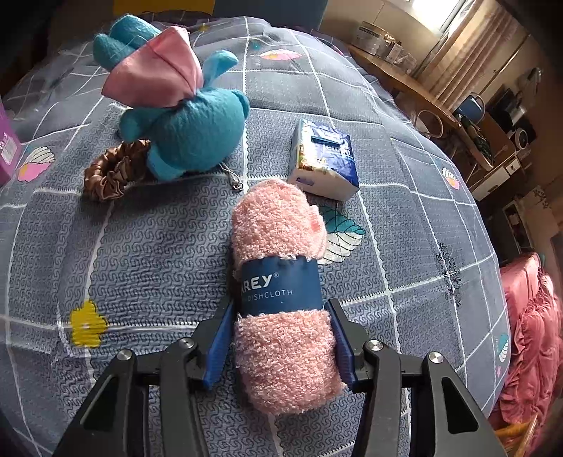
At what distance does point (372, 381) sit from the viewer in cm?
6.3

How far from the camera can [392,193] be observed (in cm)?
20.5

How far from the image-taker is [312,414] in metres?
0.102

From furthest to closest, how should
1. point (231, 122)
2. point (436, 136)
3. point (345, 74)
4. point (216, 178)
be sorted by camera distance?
point (436, 136), point (345, 74), point (216, 178), point (231, 122)

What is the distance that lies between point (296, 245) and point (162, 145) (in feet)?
0.343

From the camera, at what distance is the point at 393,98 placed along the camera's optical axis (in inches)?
20.74

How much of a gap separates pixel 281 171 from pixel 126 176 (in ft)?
0.404

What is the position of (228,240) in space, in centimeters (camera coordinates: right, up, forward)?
(-3.3, 0.3, 13.7)

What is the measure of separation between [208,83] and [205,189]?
81 mm

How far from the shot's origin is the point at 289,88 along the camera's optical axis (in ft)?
0.754

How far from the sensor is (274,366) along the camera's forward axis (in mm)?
84

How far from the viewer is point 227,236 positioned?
0.139m

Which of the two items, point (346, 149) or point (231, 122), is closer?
point (231, 122)

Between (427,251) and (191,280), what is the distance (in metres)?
0.218

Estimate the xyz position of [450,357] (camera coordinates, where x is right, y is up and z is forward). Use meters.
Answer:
(0.171, -0.112, 0.144)

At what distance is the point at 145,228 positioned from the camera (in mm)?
124

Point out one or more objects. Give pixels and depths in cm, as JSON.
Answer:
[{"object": "pink dishcloth roll", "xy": [282, 299], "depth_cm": 9.7}, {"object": "blue plush toy", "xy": [183, 120], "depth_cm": 10.8}, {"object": "grey patterned bedspread", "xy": [141, 246], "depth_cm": 11.8}]

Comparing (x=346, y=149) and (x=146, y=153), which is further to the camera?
(x=346, y=149)
